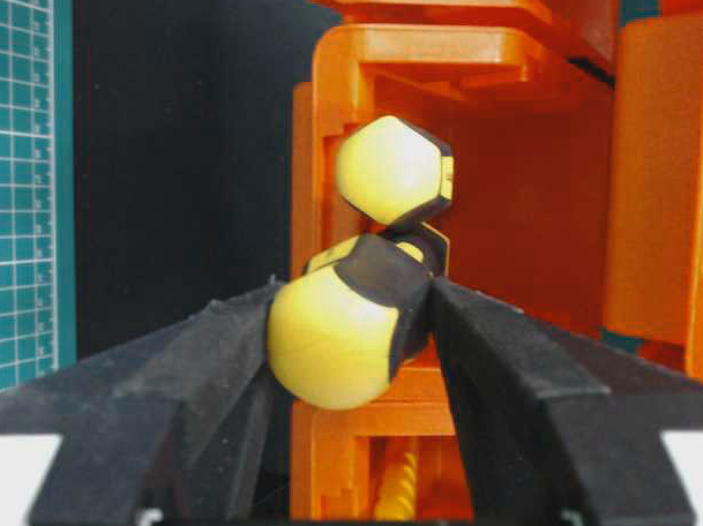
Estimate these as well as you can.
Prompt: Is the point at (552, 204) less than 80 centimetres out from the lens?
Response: Yes

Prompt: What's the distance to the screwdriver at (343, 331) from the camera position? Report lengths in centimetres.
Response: 14.0 centimetres

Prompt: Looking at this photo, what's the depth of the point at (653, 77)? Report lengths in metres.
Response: 0.187 metres

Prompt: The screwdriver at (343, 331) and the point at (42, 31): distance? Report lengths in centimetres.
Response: 21.4 centimetres

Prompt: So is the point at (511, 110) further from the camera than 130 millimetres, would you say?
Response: Yes

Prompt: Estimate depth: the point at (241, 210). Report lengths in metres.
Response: 0.408 metres

